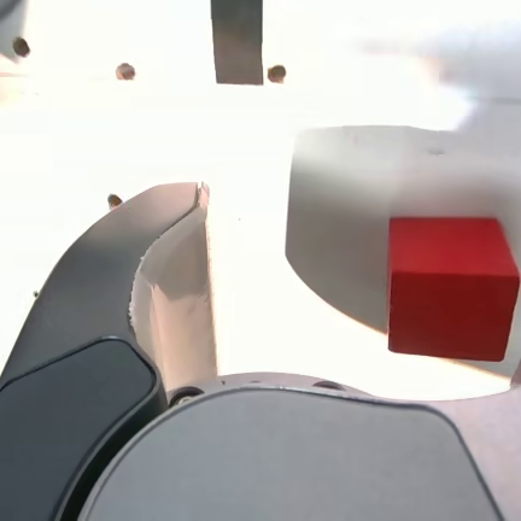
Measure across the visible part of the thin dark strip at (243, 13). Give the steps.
True span ≈ 1.9 cm
Opposite edges: (211, 13), (262, 13)
Span in pixels = 262 - 211 = 51 px
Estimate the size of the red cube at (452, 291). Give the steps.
True span ≈ 5.5 cm
Opposite edges: (451, 358), (455, 217)
Span in pixels = √((455 - 451)² + (358 - 217)²) = 141 px
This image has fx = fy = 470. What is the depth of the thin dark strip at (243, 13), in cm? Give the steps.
Depth = focal length · true span / span in pixels = 470 · 1.9 / 51 = 17.5 cm
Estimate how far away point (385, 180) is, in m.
0.191
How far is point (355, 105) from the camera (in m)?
0.179
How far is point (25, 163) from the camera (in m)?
0.245
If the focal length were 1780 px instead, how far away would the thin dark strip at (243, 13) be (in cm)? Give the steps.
Depth = focal length · true span / span in pixels = 1780 · 1.9 / 51 = 66.3 cm
